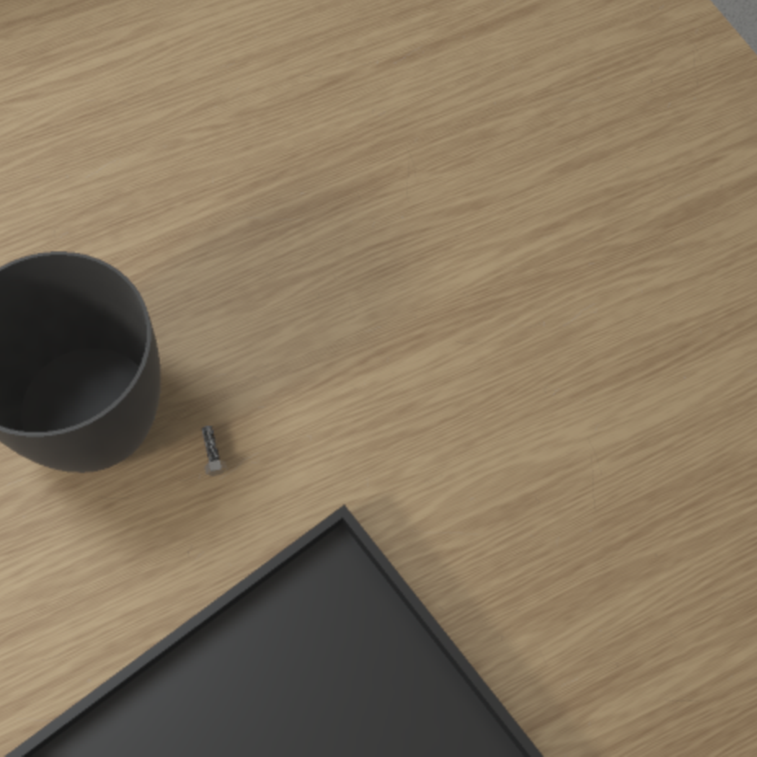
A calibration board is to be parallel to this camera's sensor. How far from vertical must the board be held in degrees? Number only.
66
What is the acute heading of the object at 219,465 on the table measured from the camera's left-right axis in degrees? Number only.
74
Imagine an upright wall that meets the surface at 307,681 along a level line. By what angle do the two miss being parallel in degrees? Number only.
90
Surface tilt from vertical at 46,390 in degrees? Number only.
90
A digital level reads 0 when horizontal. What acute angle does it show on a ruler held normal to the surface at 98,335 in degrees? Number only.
14
